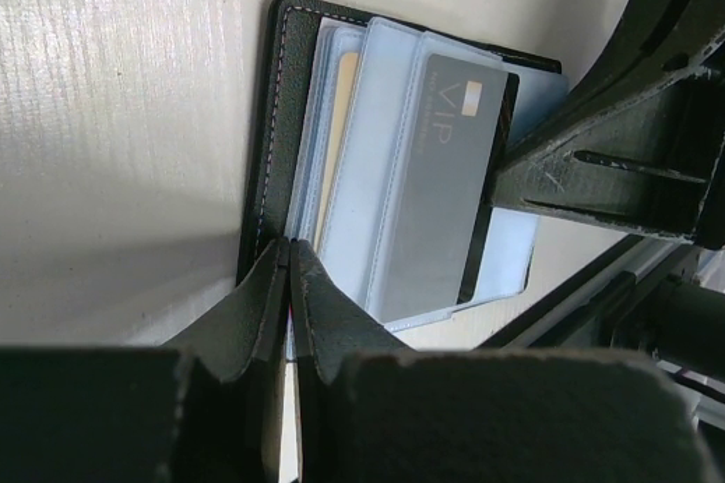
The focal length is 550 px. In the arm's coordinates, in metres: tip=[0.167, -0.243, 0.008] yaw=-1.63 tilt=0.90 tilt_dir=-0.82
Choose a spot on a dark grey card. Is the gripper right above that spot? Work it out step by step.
Dark grey card: at (464, 109)
Going straight down, the gripper lands at: (275, 245)
Offset right in the image ≈ 0.068 m
Offset up in the image ≈ 0.033 m
Image right, in the arm's axes = (cos(yaw), sin(yaw)) = (cos(-1.63), sin(-1.63)) = (-0.059, -0.998)
Image up, in the arm's axes = (-sin(yaw), cos(yaw)) = (0.998, -0.059)
Move = offset right * image right + offset up * image up = 0.068 * (-0.059, -0.998) + 0.033 * (0.998, -0.059) = (0.029, -0.070) m
Target = tip + move = (0.167, -0.243) + (0.029, -0.070) = (0.196, -0.313) m
Distance to move = sqrt(0.029^2 + (-0.070)^2) = 0.076 m
Lined up (within 0.02 m)? 0.076 >= 0.02, so no
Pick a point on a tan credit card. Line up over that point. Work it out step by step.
Tan credit card: at (349, 60)
Going straight down, the gripper lands at: (275, 245)
Offset right in the image ≈ 0.018 m
Offset up in the image ≈ 0.050 m
Image right, in the arm's axes = (cos(yaw), sin(yaw)) = (cos(-1.63), sin(-1.63)) = (-0.059, -0.998)
Image up, in the arm's axes = (-sin(yaw), cos(yaw)) = (0.998, -0.059)
Move = offset right * image right + offset up * image up = 0.018 * (-0.059, -0.998) + 0.050 * (0.998, -0.059) = (0.049, -0.021) m
Target = tip + move = (0.167, -0.243) + (0.049, -0.021) = (0.216, -0.264) m
Distance to move = sqrt(0.049^2 + (-0.021)^2) = 0.053 m
Lined up before moving (within 0.02 m)? 0.053 >= 0.02, so no
